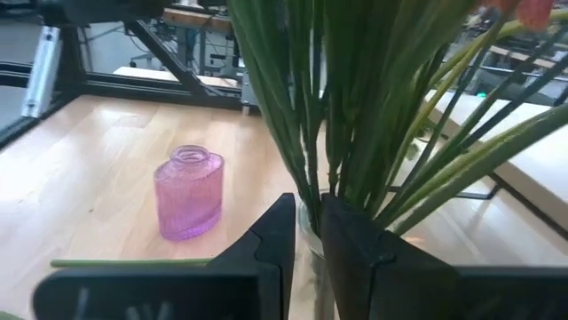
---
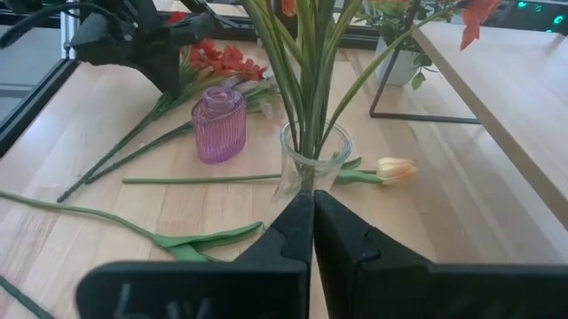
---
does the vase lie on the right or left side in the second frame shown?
right

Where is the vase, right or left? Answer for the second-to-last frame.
left

